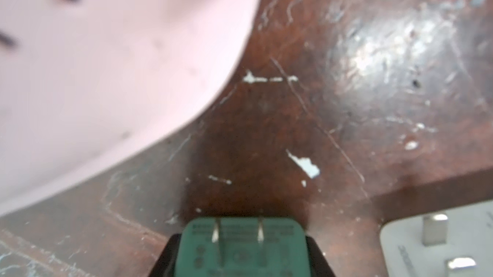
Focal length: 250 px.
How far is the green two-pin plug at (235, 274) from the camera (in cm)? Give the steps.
Physical size ≈ 4.0 cm
Opposite edges: (174, 274), (310, 274)
Size in pixels = 310 - 174 = 136 px
Distance from the camera = focal length × physical size / size in pixels = 250 × 4.0 / 136 = 7.4 cm
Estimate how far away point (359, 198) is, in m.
0.085
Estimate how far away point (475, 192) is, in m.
0.081
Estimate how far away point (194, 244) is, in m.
0.078
